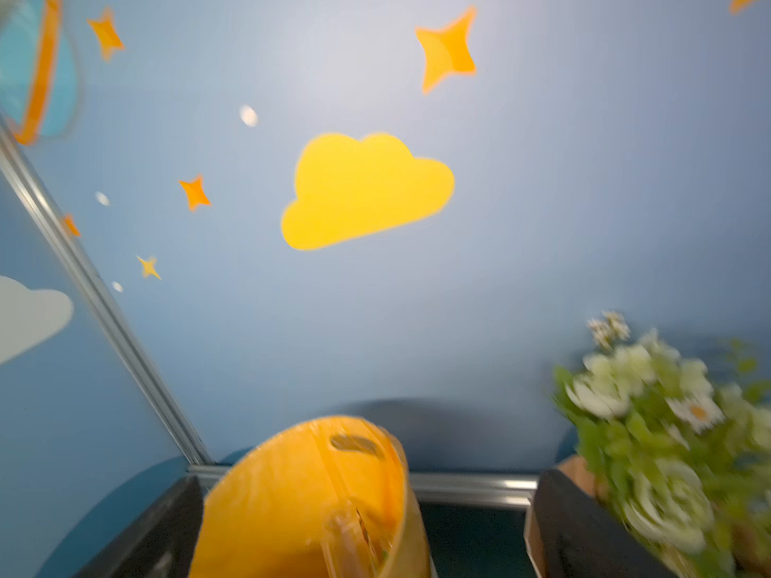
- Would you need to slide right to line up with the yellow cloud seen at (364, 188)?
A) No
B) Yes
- B
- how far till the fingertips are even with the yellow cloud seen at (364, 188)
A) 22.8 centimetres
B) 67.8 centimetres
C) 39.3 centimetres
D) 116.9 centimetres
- C
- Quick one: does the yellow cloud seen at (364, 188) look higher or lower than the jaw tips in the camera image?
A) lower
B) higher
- B
